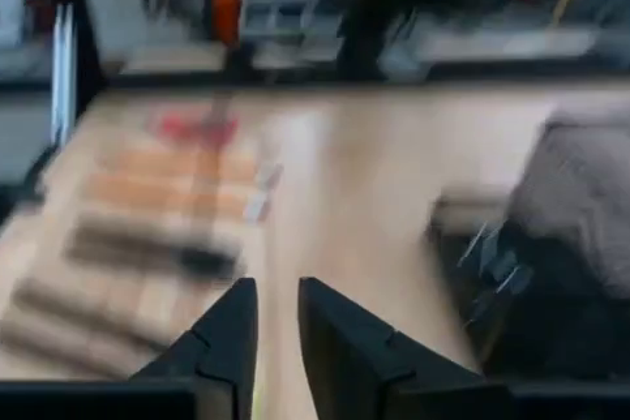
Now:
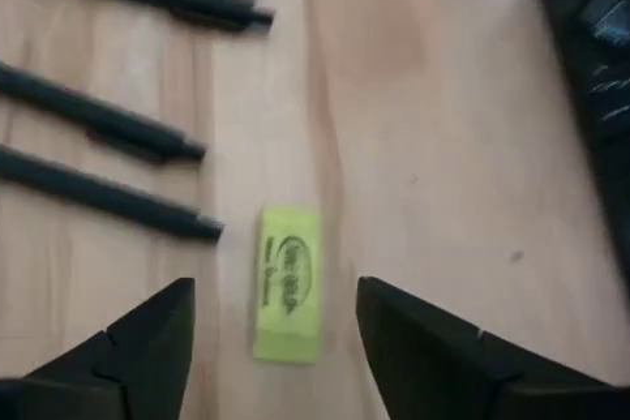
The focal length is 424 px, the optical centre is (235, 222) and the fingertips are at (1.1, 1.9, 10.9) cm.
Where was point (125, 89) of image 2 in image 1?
[155, 319]
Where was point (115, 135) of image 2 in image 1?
[145, 342]
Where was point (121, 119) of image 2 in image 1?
[149, 334]
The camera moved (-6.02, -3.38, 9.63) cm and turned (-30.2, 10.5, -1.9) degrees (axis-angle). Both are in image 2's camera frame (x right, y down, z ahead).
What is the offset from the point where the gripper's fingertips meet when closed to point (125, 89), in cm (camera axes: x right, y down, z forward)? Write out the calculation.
Match in image 1: (155, 319)
Lens distortion: small
Without the rotation = (155, 319) rotated by (30.2, -10.5, 1.9) degrees = (66, 84)
Shift in x = 66 - 125 = -59 px
Pixels from centre = 66 - 235 = -169 px
Depth = (focal length * move right - pixels from centre * move ahead) / shift = (424 * (-6.02) - (-169) * 9.63) / (-59) = (-2552.48 - (-1627.47)) / (-59) = -925.01 / (-59) = 15.7 cm
Right of the camera = (x - centre x) * depth / focal length = (125 - 235) * 15.7 / 424 = -4.1 cm
Down from the camera = (y - centre y) * depth / focal length = (89 - 222) * 15.7 / 424 = -4.9 cm
Offset = (right, down, depth) - fingertips = (-4.1, -4.9, 15.7) - (1.1, 1.9, 10.9) = (-5.2, -6.8, 4.8) cm
Between the fingers? no
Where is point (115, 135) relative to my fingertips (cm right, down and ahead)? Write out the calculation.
Match in image 1: (145, 342)
Lens distortion: small
Without the rotation = (145, 342) rotated by (30.2, -10.5, 1.9) degrees = (58, 108)
Shift in x = 58 - 115 = -57 px
Pixels from centre = 58 - 235 = -177 px
Depth = (focal length * move right - pixels from centre * move ahead) / shift = (424 * (-6.02) - (-177) * 9.63) / (-57) = (-2552.48 - (-1704.51)) / (-57) = -847.97 / (-57) = 14.9 cm
Right of the camera = (x - centre x) * depth / focal length = (115 - 235) * 14.9 / 424 = -4.2 cm
Down from the camera = (y - centre y) * depth / focal length = (135 - 222) * 14.9 / 424 = -3.1 cm
Offset = (right, down, depth) - fingertips = (-4.2, -3.1, 14.9) - (1.1, 1.9, 10.9) = (-5.3, -5.0, 4.0) cm
Between the fingers? no
